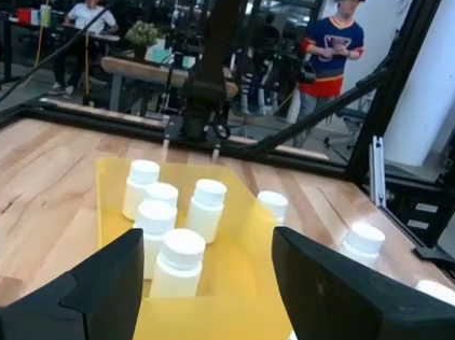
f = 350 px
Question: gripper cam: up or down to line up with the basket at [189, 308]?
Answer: Down

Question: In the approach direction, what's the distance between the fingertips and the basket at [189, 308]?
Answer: 10.3cm

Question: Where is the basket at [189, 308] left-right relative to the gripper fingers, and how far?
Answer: 0.4cm to the left

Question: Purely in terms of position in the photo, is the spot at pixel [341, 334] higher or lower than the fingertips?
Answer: Lower

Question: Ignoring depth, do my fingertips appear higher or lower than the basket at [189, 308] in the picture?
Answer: Higher

